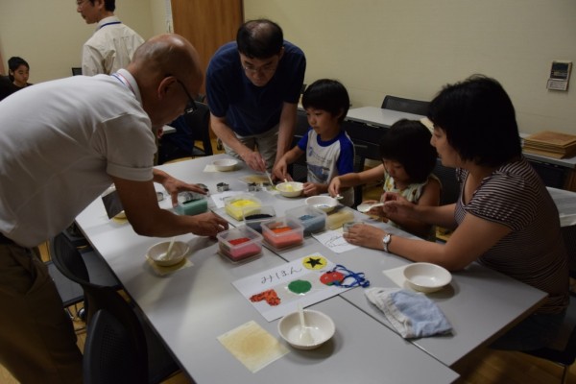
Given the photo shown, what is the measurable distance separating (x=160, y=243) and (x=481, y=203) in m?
1.10

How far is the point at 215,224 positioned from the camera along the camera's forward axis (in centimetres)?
151

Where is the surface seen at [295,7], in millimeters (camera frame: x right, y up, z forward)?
(93, 2387, 5062)

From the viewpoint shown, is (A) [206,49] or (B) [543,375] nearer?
(B) [543,375]

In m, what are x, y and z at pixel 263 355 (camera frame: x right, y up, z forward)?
(-0.06, -0.40, 0.96)

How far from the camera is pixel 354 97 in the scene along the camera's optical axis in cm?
460

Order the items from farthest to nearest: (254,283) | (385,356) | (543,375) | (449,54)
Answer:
(449,54) → (543,375) → (254,283) → (385,356)

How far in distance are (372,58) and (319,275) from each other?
3.58 meters

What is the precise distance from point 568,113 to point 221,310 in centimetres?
317

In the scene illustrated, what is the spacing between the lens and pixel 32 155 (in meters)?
1.05

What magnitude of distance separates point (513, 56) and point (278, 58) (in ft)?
7.43

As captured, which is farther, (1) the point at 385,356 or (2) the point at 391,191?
(2) the point at 391,191

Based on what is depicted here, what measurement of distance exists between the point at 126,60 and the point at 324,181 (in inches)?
84.5

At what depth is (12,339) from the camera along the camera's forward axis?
1215 mm

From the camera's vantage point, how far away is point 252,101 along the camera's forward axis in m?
2.46

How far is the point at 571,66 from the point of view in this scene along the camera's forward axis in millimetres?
2930

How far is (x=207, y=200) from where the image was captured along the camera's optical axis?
1906 millimetres

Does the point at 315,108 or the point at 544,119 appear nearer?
the point at 315,108

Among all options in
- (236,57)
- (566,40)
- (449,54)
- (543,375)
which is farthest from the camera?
(449,54)

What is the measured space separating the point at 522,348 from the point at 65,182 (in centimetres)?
158

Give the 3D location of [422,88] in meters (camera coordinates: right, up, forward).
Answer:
(1.36, 1.04, 3.95)

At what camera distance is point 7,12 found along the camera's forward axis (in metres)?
5.32

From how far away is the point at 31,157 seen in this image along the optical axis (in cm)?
105
